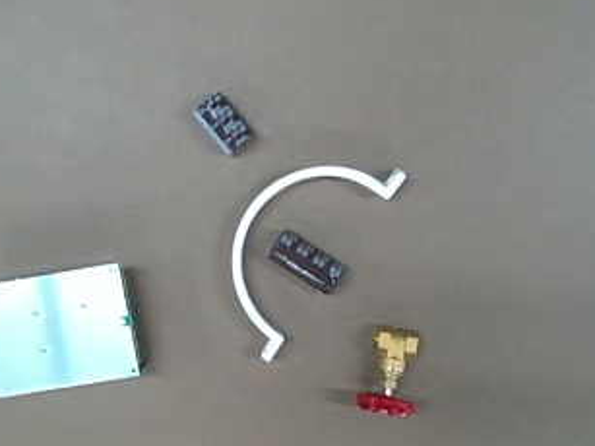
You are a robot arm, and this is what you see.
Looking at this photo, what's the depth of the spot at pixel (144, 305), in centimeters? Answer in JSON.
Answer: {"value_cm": 66.2}
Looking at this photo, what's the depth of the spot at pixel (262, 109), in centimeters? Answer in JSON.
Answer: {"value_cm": 65.2}
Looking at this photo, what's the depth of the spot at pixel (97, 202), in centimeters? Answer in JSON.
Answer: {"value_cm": 65.4}
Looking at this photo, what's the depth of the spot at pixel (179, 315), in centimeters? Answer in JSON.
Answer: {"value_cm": 66.3}
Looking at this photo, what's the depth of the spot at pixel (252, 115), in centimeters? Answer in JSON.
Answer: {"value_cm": 65.2}
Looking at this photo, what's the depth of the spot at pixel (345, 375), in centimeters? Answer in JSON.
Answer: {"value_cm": 67.1}
